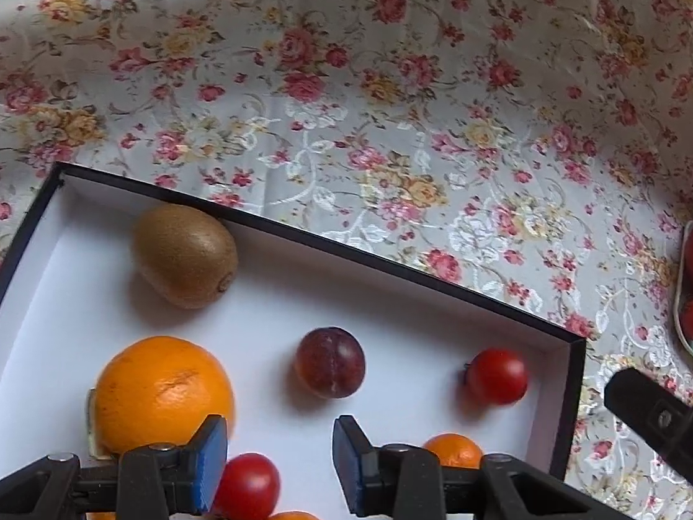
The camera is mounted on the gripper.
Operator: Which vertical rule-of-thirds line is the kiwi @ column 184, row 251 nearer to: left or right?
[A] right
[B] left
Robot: B
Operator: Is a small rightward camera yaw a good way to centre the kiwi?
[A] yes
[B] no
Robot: B
